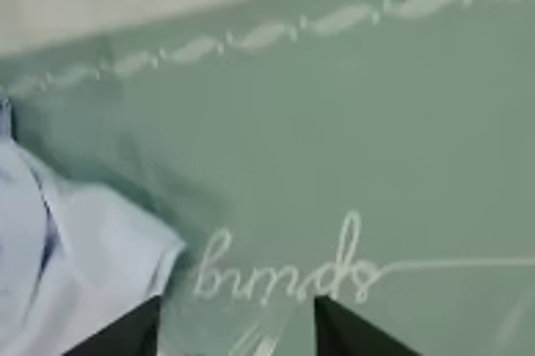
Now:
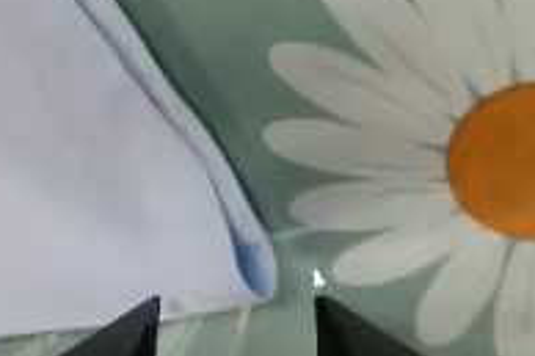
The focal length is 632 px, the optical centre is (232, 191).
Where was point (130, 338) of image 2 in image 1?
on the gripper
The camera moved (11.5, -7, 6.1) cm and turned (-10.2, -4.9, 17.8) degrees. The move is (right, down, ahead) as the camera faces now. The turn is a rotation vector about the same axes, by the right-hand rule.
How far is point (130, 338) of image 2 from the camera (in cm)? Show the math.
Match in image 1: it moves with the camera, so can't triangulate
Estimated depth ≈ 15.8 cm
